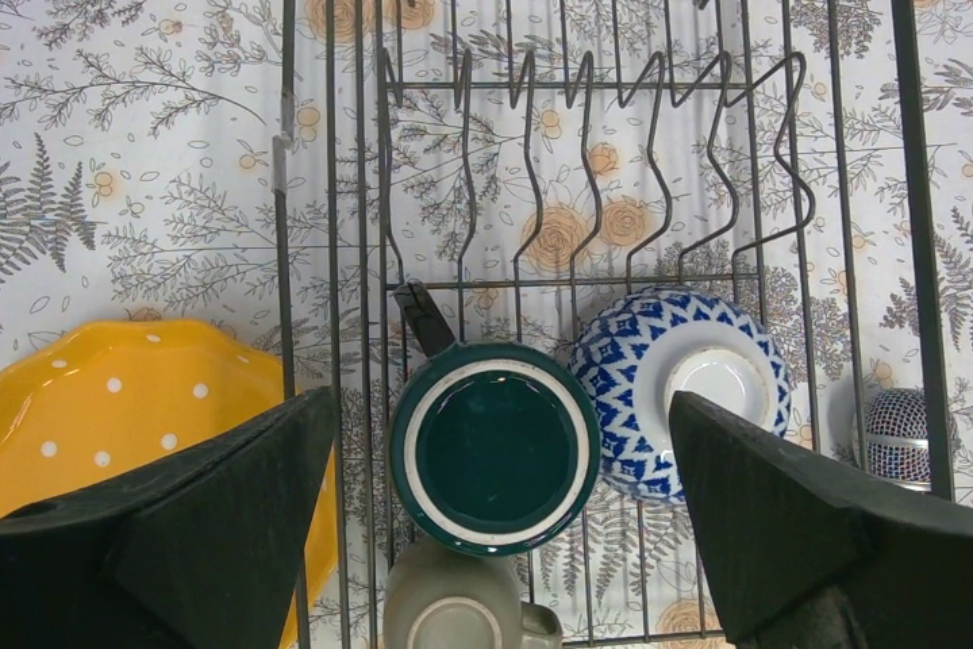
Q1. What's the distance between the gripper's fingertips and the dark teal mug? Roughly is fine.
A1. Approximately 3 in.

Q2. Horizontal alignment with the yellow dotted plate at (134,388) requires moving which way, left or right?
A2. Left.

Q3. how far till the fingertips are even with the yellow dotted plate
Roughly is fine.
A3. Approximately 4 in.

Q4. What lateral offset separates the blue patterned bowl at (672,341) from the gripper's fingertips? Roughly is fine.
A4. Right by 3 in.

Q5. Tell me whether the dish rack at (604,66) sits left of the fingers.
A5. No.

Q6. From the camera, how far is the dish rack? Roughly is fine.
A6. Approximately 14 in.

